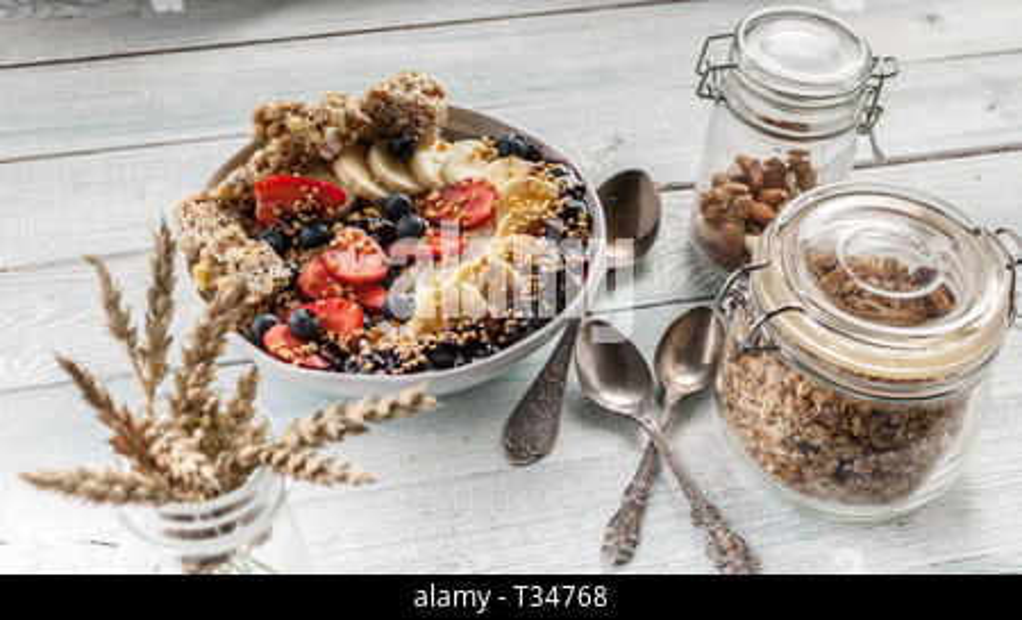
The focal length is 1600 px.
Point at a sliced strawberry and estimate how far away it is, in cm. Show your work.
Location: (296, 198)
Opposite edges: (257, 200), (346, 196)
Apparent span = sqrt((346 - 257)^2 + (200 - 196)^2) = 89 px
Real span: about 4.1 cm
Depth = focal length * real span / apparent span = 1600 * 4.1 / 89 = 73.7 cm
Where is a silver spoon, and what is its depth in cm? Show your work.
Location: (550, 380)
Opposite edges: (514, 464), (648, 176)
Apparent span = sqrt((648 - 514)^2 + (464 - 176)^2) = 318 px
Real span: about 15.3 cm
Depth = focal length * real span / apparent span = 1600 * 15.3 / 318 = 77.0 cm
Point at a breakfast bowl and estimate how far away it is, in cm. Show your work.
Location: (484, 362)
Opposite edges: (271, 375), (598, 198)
Apparent span = sqrt((598 - 271)^2 + (375 - 198)^2) = 372 px
Real span: about 15.7 cm
Depth = focal length * real span / apparent span = 1600 * 15.7 / 372 = 67.5 cm
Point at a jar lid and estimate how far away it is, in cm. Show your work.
Location: (882, 289)
Opposite edges: (755, 257), (1011, 321)
Apparent span = sqrt((1011 - 755)^2 + (321 - 257)^2) = 264 px
Real span: about 10.5 cm
Depth = focal length * real span / apparent span = 1600 * 10.5 / 264 = 63.6 cm
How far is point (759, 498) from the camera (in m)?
0.68
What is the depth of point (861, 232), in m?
0.66
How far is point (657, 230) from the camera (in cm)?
77.5
